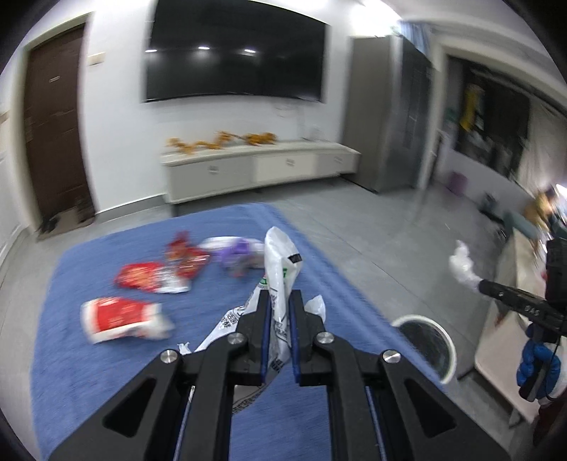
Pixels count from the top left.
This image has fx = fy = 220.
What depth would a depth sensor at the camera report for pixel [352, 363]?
6.2 cm from the camera.

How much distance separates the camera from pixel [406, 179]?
Around 228.1 cm.

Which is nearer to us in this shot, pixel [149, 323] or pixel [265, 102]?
Looks like pixel [149, 323].

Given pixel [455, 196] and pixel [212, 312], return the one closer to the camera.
Pixel [212, 312] is nearer the lens.

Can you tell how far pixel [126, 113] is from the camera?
Pixel [126, 113] sits about 101.4 cm away.

